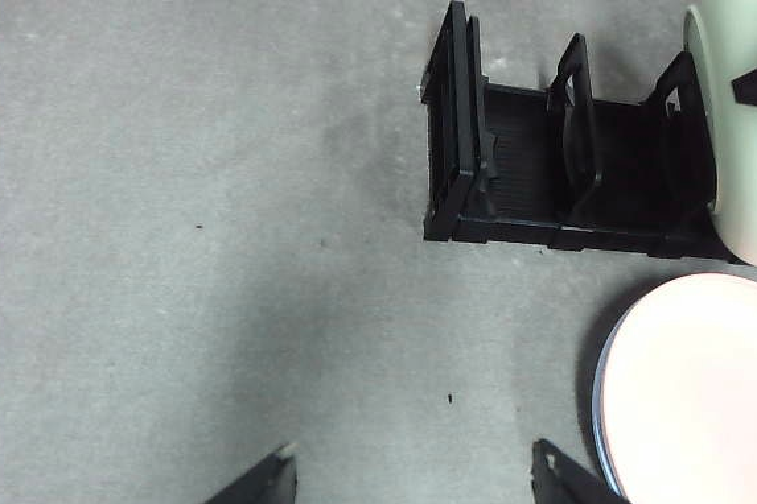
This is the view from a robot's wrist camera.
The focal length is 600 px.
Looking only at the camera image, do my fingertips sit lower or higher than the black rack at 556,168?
lower

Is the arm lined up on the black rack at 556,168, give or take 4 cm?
nope

